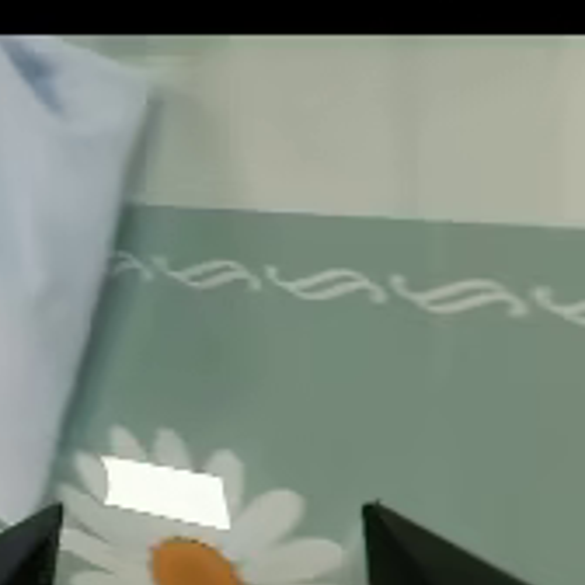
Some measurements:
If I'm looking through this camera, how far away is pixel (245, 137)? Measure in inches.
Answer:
8.6 inches or so.
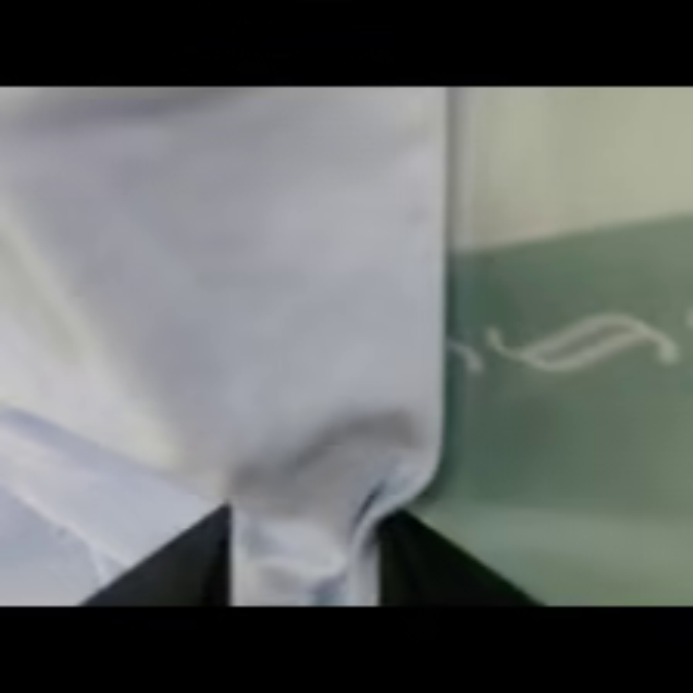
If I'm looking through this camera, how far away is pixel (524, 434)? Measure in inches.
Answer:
5.8 inches or so.
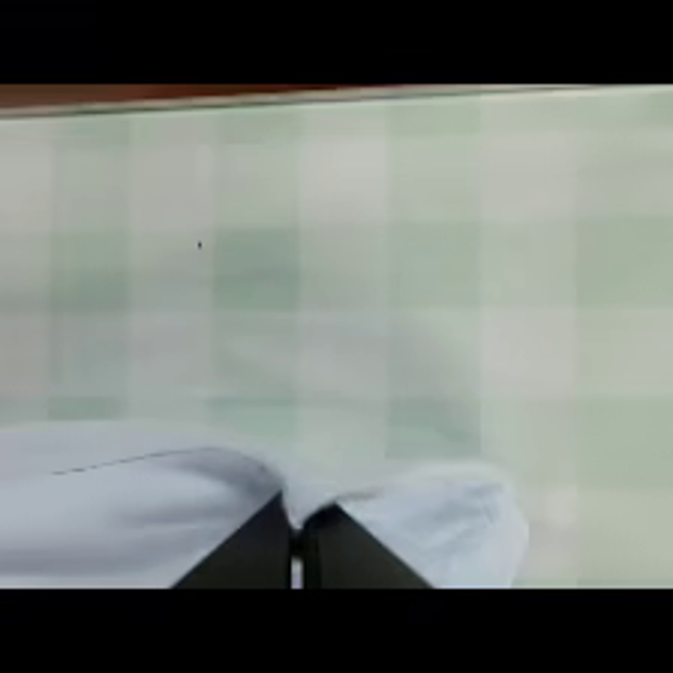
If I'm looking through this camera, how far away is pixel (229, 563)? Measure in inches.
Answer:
5.6 inches or so.
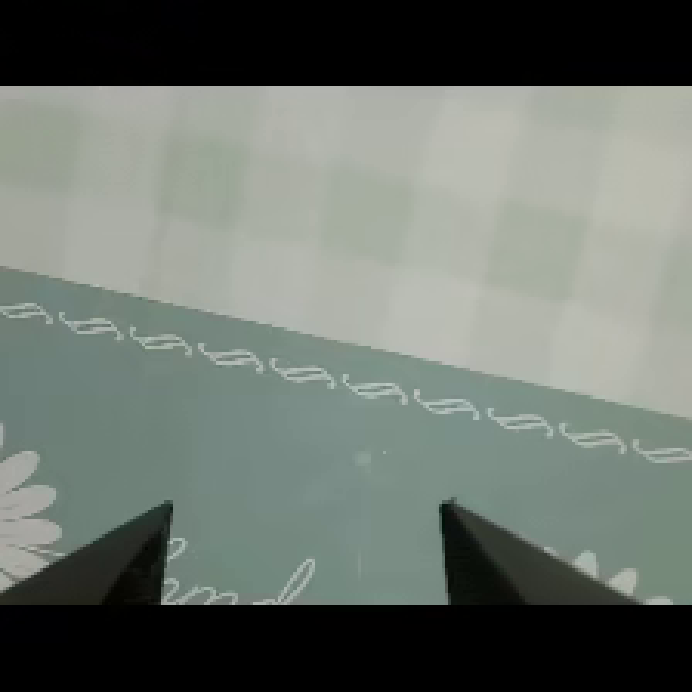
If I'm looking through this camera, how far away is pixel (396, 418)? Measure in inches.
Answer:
13.4 inches or so.
